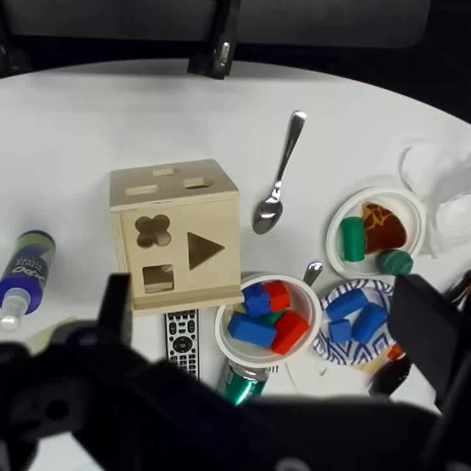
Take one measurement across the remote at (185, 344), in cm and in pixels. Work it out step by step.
Real span ≈ 5.0 cm
Endpoints: (166, 344), (198, 344)
Span in the image = 198 - 166 = 32 px
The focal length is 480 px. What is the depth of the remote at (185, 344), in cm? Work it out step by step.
Distance = focal length · real span / span in the image = 480 · 5.0 / 32 = 75.0 cm
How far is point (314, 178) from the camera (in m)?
0.665
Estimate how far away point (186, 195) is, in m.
0.525
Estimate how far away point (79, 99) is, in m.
0.593
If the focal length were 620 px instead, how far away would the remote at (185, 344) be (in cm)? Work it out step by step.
Distance = focal length · real span / span in the image = 620 · 5.0 / 32 = 96.9 cm
